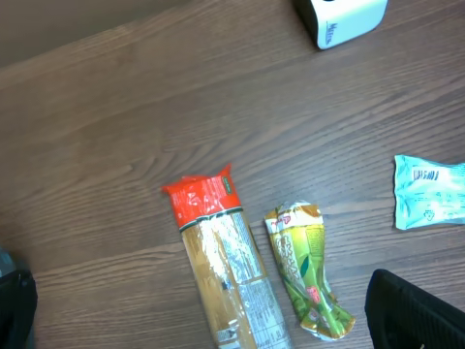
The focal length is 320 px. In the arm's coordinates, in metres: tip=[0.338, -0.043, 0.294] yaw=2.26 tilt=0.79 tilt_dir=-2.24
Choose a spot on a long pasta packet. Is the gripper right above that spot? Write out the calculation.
Long pasta packet: at (240, 304)
Where the gripper would land: (246, 279)
Offset right in the image: about -0.007 m
Offset up in the image: about -0.026 m
Image right, in the arm's axes = (cos(yaw), sin(yaw)) = (cos(2.26), sin(2.26)) = (-0.636, 0.772)
Image up, in the arm's axes = (-sin(yaw), cos(yaw)) = (-0.772, -0.636)
Move = offset right * image right + offset up * image up = -0.007 * (-0.636, 0.772) + (-0.026) * (-0.772, -0.636) = (0.025, 0.011) m
New position = tip + move = (0.338, -0.043) + (0.025, 0.011) = (0.363, -0.032) m
Distance to move = sqrt(0.025^2 + 0.011^2) = 0.027 m
Lined up (within 0.02 m)? 0.027 >= 0.02, so no
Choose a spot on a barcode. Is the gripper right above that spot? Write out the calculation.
Barcode: at (428, 174)
Where the gripper would land: (246, 279)
Offset right in the image: about 0.214 m
Offset up in the image: about 0.115 m
Image right, in the arm's axes = (cos(yaw), sin(yaw)) = (cos(2.26), sin(2.26)) = (-0.636, 0.772)
Image up, in the arm's axes = (-sin(yaw), cos(yaw)) = (-0.772, -0.636)
Move = offset right * image right + offset up * image up = 0.214 * (-0.636, 0.772) + 0.115 * (-0.772, -0.636) = (-0.225, 0.092) m
New position = tip + move = (0.338, -0.043) + (-0.225, 0.092) = (0.113, 0.049) m
Distance to move = sqrt((-0.225)^2 + 0.092^2) = 0.243 m
Lined up (within 0.02 m)? 0.243 >= 0.02, so no
